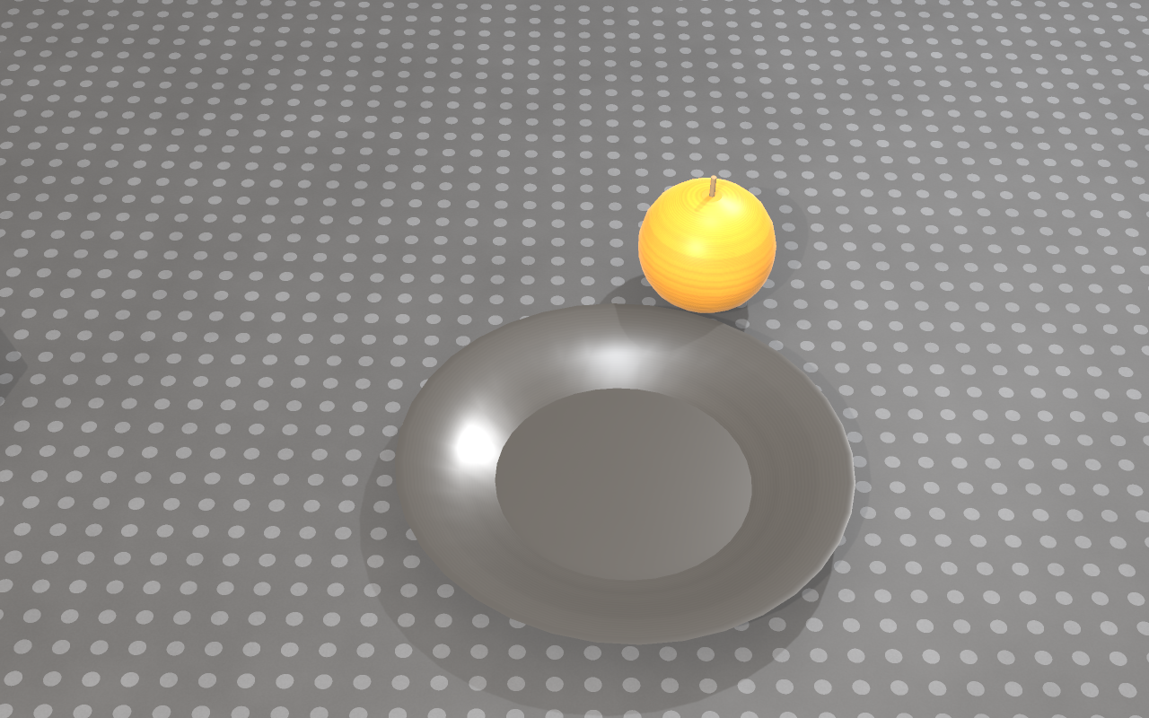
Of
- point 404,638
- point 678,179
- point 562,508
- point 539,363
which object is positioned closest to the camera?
point 404,638

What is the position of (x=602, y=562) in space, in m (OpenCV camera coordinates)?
(0.011, 0.080, 0.626)

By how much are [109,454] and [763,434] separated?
275 millimetres

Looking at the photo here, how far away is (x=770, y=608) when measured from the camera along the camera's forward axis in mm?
594

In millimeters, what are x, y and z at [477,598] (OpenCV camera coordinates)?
(-36, 89, 595)

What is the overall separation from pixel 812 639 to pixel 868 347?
168 millimetres

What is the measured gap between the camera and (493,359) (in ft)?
2.27

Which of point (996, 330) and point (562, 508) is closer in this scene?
point (562, 508)

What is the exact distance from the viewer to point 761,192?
80.5 cm

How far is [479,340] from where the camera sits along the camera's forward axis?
69.6cm

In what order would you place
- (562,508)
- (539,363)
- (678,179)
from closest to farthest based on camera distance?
(562,508) → (539,363) → (678,179)

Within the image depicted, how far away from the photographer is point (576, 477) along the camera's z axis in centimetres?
65.8

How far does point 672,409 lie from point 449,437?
9.9cm

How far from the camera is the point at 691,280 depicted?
70.4cm

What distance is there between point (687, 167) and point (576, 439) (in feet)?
0.67

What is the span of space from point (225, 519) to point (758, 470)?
219mm

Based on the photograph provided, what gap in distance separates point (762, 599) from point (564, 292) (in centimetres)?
20.6

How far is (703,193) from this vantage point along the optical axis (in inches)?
27.94

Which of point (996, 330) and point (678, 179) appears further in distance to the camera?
point (678, 179)

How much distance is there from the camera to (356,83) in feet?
2.85

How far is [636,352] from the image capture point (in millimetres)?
703

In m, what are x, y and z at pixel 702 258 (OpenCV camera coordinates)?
(0.056, -0.044, 0.699)
